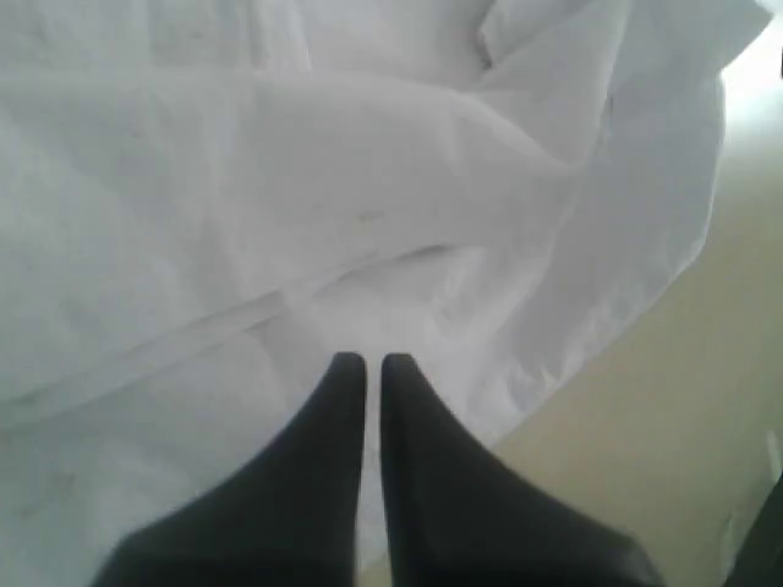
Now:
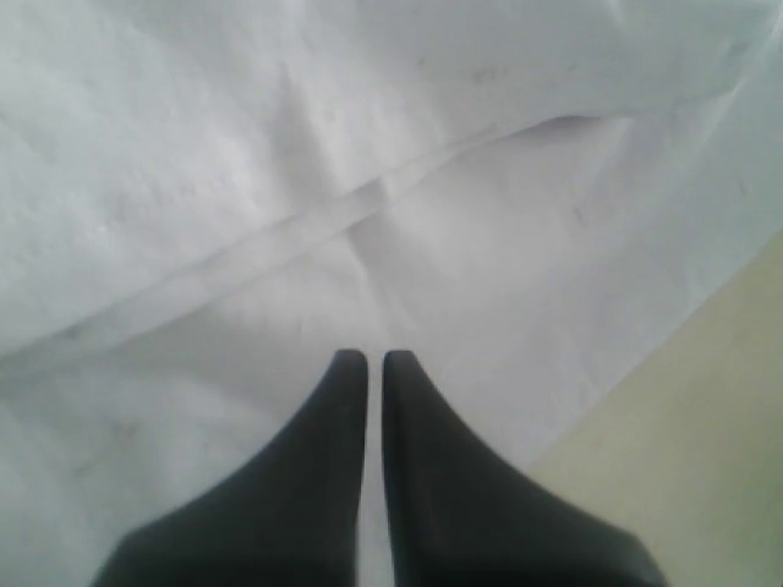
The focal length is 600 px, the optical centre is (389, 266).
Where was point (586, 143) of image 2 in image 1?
[449, 264]
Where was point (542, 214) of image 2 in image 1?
[415, 317]
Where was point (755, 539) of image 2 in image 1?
out of view
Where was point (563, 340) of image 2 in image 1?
hidden
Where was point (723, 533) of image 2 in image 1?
out of view
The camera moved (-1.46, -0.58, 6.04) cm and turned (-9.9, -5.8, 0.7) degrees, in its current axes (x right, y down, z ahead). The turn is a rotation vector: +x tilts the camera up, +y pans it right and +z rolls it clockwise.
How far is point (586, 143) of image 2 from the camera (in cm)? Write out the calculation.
In image 1: (449, 264)
Lens distortion: small
Without the rotation = (449, 264) rotated by (9.9, 5.8, -0.7) degrees = (512, 157)
Shift in x = 512 - 586 = -74 px
Pixels from centre = 512 - 389 = 123 px
Depth = (focal length · move right - pixels from centre · move ahead) / shift = (600 · (-1.46) - 123 · 6.04) / (-74) = (-876 - 742.92) / (-74) = -1618.92 / (-74) = 21.9 cm
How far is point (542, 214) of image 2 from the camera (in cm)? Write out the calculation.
In image 1: (415, 317)
Lens distortion: small
Without the rotation = (415, 317) rotated by (9.9, 5.8, -0.7) degrees = (476, 212)
Shift in x = 476 - 542 = -66 px
Pixels from centre = 476 - 389 = 87 px
Depth = (focal length · move right - pixels from centre · move ahead) / shift = (600 · (-1.46) - 87 · 6.04) / (-66) = (-876 - 525.48) / (-66) = -1401.48 / (-66) = 21.2 cm
